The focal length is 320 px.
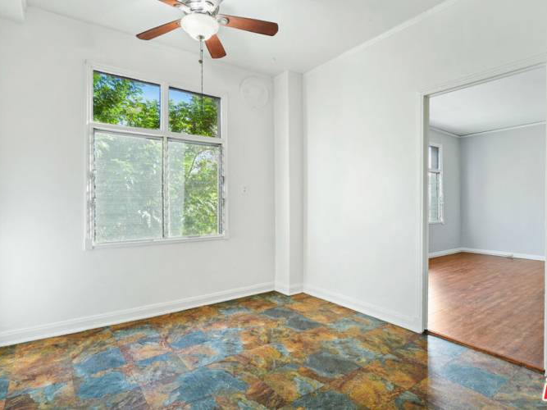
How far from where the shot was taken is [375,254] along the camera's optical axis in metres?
3.45

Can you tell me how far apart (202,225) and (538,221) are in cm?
718

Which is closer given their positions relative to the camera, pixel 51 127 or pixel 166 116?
pixel 51 127

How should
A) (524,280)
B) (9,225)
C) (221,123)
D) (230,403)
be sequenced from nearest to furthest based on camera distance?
(230,403) < (9,225) < (221,123) < (524,280)

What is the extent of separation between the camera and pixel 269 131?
435cm

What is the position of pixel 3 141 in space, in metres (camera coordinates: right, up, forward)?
(-2.29, 0.54, 2.67)

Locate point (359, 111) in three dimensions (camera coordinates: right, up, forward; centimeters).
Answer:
(95, 104, 360)

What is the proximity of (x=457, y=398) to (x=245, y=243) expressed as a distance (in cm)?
269

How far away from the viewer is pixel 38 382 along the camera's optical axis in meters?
2.13

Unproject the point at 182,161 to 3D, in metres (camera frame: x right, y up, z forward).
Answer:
(-1.04, 0.49, 3.65)

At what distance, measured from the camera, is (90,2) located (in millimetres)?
2743

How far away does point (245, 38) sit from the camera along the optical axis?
3.35m

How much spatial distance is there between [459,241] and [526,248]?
128 cm

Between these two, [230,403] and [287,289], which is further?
[287,289]

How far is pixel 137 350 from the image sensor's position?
262 centimetres

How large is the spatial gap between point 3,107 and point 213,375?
110 inches

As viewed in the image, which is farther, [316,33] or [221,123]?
[221,123]

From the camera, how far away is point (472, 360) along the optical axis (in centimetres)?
249

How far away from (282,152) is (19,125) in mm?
2801

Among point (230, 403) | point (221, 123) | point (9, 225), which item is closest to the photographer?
point (230, 403)

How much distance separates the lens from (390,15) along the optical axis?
298 cm

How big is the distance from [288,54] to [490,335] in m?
3.47

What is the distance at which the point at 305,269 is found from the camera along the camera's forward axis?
14.2 feet
